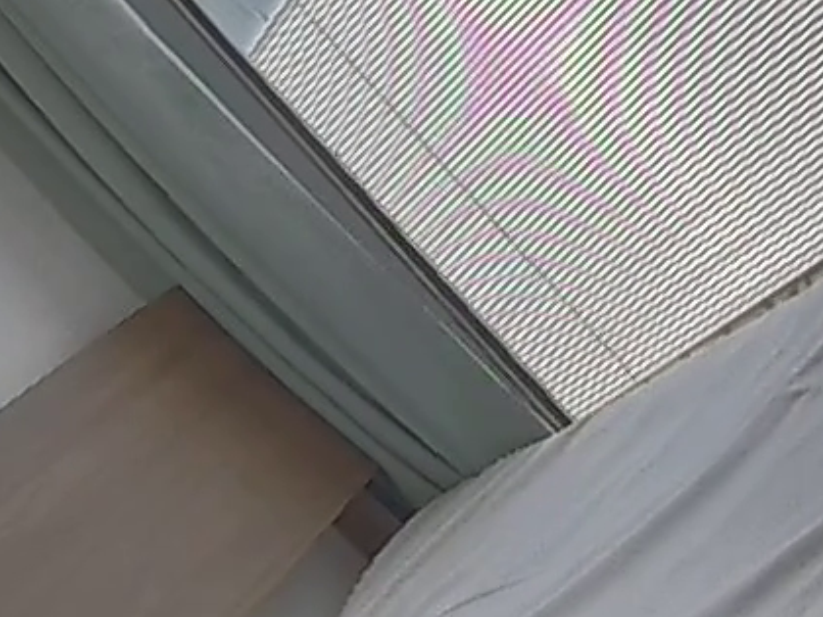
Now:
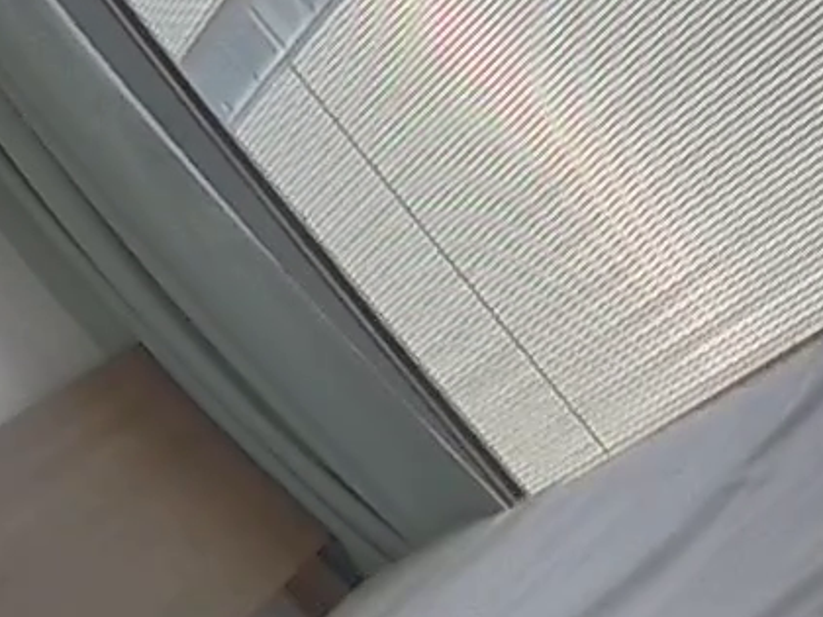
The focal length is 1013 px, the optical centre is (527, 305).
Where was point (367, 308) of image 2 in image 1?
[405, 239]
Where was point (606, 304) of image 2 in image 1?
[646, 224]
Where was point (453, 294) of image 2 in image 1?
[491, 221]
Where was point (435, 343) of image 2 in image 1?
[475, 271]
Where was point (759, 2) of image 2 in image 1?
out of view
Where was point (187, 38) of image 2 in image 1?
out of view
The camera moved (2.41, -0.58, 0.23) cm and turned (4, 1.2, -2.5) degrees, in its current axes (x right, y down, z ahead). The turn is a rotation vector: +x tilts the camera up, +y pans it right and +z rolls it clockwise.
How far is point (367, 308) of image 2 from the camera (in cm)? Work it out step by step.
In image 1: (405, 239)
Lens distortion: small
Without the rotation = (405, 239) rotated by (-4, -1.2, 2.5) degrees = (385, 304)
Parallax in x = 385 - 367 = 18 px
Pixels from centre = 385 - 527 = -142 px
Depth = (focal length * move right - pixels from centre * move ahead) / parallax = (1013 * 2.41 - (-142) * 0.23) / 18 = (2441.33 - (-32.66)) / 18 = 2473.99 / 18 = 137.4 cm
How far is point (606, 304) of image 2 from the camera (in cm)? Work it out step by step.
In image 1: (646, 224)
Lens distortion: small
Without the rotation = (646, 224) rotated by (-4, -1.2, 2.5) degrees = (626, 300)
Parallax in x = 626 - 606 = 20 px
Pixels from centre = 626 - 527 = 99 px
Depth = (focal length * move right - pixels from centre * move ahead) / parallax = (1013 * 2.41 - 99 * 0.23) / 20 = (2441.33 - 22.77) / 20 = 2418.56 / 20 = 120.9 cm
